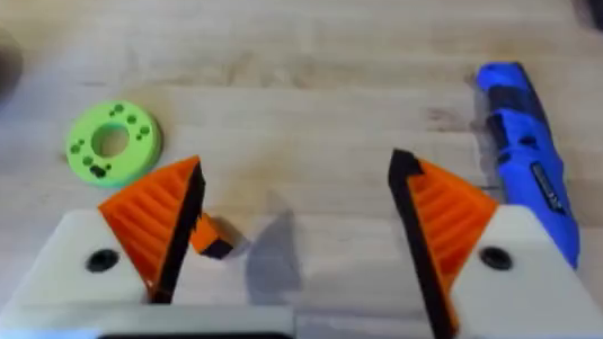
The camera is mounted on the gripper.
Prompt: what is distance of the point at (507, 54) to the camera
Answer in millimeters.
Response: 455 millimeters

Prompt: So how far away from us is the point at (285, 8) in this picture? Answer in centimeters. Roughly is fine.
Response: 47 centimeters

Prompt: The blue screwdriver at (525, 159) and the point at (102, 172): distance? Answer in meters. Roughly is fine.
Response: 0.39 meters

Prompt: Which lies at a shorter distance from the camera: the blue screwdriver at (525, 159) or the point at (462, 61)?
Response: the blue screwdriver at (525, 159)

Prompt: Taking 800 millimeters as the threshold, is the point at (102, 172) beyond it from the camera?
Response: no

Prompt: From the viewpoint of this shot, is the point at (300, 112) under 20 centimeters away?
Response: no

